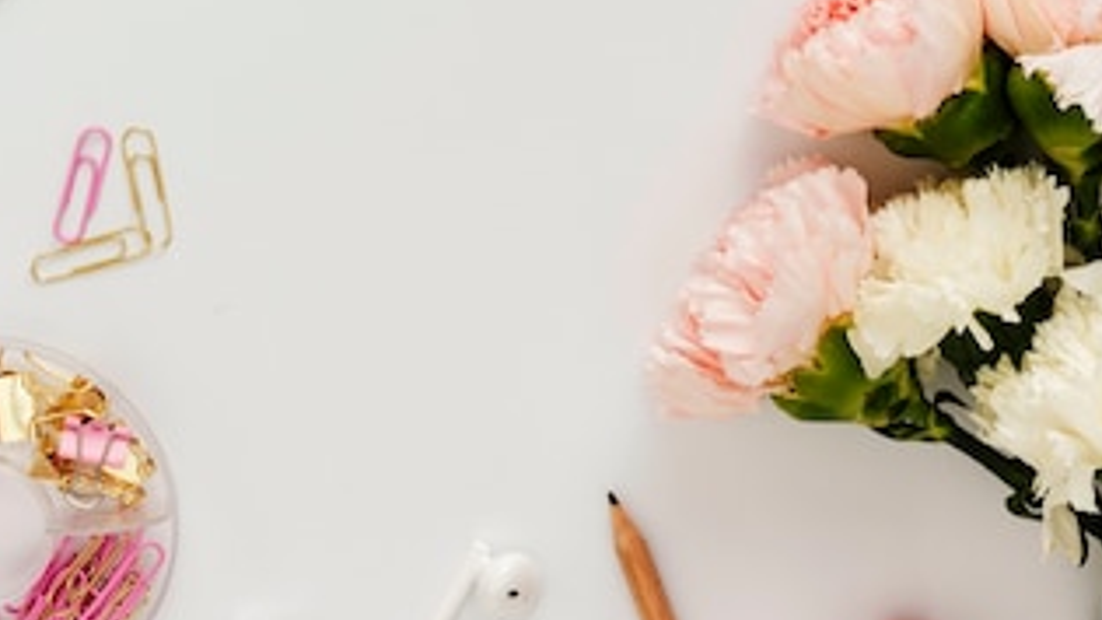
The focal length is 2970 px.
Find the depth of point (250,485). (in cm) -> 67 centimeters
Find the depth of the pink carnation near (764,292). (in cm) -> 62 centimeters
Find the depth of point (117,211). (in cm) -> 67 centimeters
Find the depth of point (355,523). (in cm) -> 67 centimeters
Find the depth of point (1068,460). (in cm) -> 60 centimeters
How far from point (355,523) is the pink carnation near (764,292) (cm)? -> 12 centimeters
